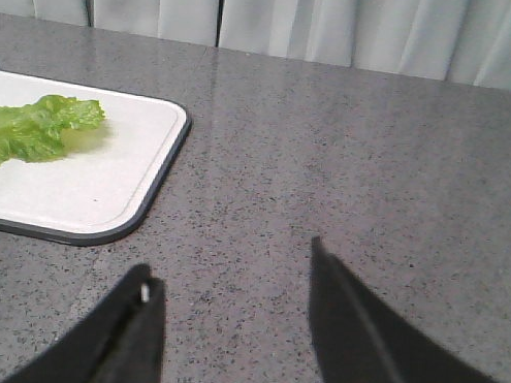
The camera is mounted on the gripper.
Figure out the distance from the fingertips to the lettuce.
40.4 cm.
